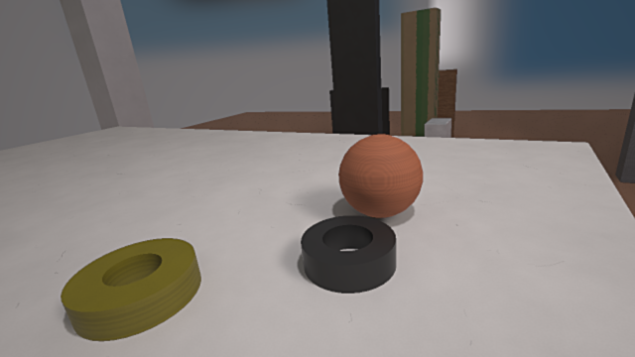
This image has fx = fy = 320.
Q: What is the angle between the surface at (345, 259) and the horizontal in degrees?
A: 0
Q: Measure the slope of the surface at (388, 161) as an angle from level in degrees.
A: 52
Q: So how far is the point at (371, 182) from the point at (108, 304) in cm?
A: 17.0
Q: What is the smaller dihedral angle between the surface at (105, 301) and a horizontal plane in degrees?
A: 0
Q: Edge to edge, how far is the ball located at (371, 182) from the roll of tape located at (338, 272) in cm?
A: 1.3
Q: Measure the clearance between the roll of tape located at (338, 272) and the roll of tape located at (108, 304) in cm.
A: 6.6
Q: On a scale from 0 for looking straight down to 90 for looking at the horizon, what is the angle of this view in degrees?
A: 70
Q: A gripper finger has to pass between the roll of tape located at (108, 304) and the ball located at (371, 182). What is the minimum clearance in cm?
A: 11.5
